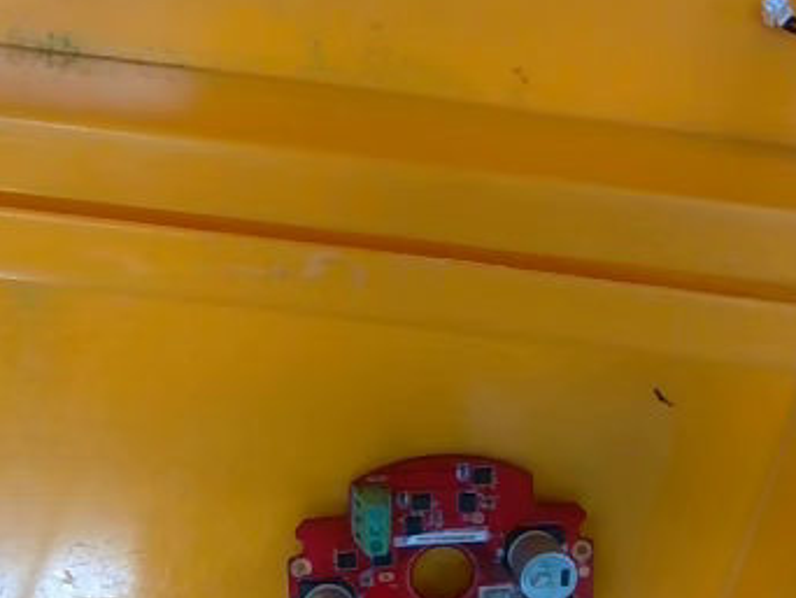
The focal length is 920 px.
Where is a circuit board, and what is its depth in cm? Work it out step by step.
Location: (422, 589)
Opposite edges: (289, 594), (592, 594)
Apparent size = 592 - 289 = 303 px
Physical size: about 9.1 cm
Distance from the camera = focal length * physical size / apparent size = 920 * 9.1 / 303 = 27.6 cm
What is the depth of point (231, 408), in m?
0.261
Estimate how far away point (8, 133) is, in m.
0.171
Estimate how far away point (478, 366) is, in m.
0.260
